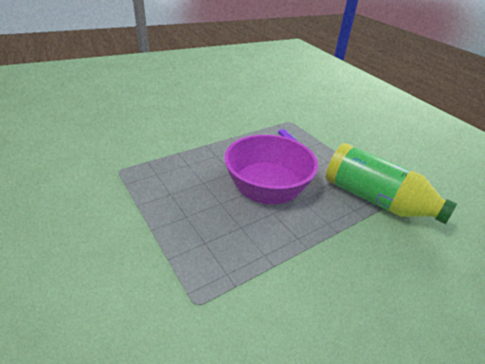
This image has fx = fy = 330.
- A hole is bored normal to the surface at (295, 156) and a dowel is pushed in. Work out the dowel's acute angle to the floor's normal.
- 68 degrees
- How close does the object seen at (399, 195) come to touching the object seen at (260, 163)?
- 1.5 centimetres
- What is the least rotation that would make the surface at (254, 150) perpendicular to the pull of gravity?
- 68 degrees
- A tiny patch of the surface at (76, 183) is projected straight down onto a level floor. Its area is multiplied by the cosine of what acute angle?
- 0 degrees
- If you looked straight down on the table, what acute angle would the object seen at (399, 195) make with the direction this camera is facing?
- 53 degrees
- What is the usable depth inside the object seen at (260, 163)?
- 4.0 centimetres
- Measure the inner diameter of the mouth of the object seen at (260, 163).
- 12.3 centimetres
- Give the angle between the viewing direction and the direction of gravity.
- 51 degrees
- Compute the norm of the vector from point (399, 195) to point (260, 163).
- 20.7 centimetres
